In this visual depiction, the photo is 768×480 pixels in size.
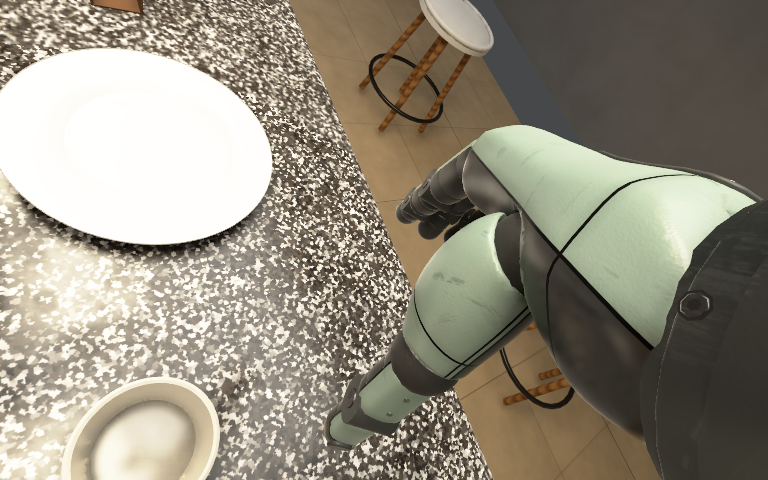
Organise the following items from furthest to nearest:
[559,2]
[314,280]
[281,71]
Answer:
[559,2] > [281,71] > [314,280]

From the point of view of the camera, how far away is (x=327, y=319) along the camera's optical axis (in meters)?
0.448

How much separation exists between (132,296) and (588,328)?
0.405 meters

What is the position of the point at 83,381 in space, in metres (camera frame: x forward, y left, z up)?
(0.313, 0.251, -0.118)

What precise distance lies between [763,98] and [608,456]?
2671 millimetres

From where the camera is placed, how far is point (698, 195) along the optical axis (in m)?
0.060

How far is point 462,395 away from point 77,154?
1.628 m

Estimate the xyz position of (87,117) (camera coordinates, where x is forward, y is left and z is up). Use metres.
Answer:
(0.405, 0.320, 0.132)

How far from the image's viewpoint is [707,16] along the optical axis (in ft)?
9.128

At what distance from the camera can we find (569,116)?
144.15 inches

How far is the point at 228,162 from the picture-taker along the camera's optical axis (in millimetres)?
466

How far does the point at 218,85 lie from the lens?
494 millimetres

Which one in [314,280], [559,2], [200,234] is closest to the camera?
[200,234]

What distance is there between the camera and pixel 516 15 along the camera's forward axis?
3925 mm

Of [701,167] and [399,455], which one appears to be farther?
[701,167]

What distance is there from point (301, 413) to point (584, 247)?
15.26 inches

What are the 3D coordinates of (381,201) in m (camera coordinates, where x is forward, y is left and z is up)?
(1.926, 0.013, 0.198)

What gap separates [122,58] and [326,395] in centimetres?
45.6

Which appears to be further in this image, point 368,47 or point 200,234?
point 368,47

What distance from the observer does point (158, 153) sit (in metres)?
0.427

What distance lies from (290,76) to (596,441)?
2258mm

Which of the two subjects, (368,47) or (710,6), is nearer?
(368,47)

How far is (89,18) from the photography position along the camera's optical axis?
0.464 m
